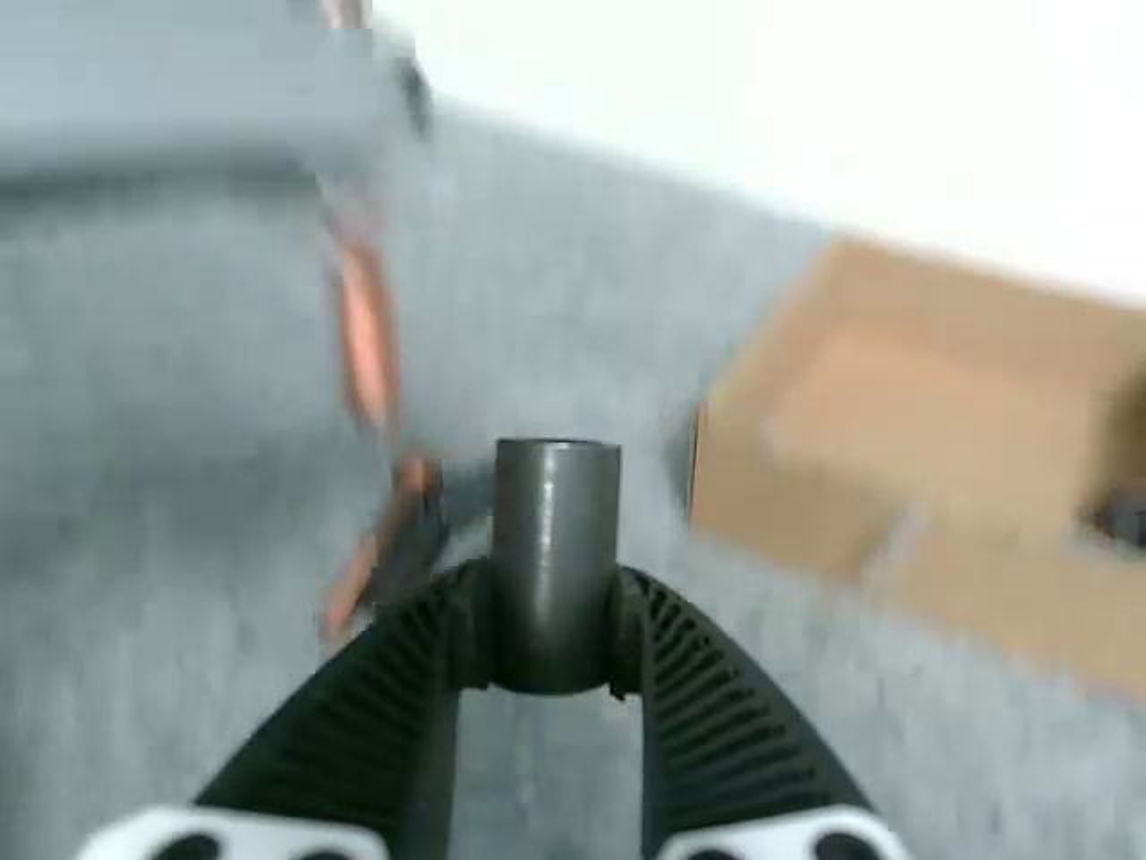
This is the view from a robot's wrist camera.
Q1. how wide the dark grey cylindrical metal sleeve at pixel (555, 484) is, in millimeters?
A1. around 17 mm

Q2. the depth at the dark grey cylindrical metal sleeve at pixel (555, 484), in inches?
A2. around 4.2 in

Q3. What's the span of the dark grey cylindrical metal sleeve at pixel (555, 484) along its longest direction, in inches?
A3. around 1.3 in

